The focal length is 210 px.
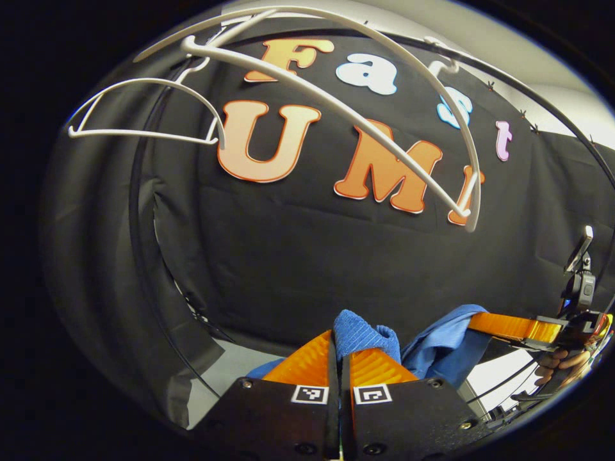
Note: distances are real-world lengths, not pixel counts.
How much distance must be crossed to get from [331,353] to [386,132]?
0.721m

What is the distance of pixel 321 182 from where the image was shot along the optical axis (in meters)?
0.652

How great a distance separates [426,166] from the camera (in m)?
0.633

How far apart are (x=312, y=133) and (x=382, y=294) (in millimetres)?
787

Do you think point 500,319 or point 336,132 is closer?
point 500,319

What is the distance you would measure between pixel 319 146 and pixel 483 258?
105.1 centimetres

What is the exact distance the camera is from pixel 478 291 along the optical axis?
863 mm

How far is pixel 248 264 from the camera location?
77.4 cm

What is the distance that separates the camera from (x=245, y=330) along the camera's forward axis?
3.166ft

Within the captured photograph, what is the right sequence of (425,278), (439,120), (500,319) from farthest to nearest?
(425,278), (439,120), (500,319)

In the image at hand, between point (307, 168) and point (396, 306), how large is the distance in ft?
2.641

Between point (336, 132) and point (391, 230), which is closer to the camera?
point (336, 132)

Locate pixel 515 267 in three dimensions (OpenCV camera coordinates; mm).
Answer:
(1384, 287, 819)

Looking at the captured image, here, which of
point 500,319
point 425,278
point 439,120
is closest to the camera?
point 500,319

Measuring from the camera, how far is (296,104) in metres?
0.551

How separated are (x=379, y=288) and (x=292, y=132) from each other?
2.529ft

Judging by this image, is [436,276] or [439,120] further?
[436,276]

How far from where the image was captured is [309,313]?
87.2cm

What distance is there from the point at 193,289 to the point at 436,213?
3.809 ft

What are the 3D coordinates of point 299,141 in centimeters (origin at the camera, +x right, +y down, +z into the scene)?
(-3.5, -32.0, 59.5)

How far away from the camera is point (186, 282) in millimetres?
824

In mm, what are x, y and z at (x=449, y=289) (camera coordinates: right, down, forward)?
(733, 360, 846)

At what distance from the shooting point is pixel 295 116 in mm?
563
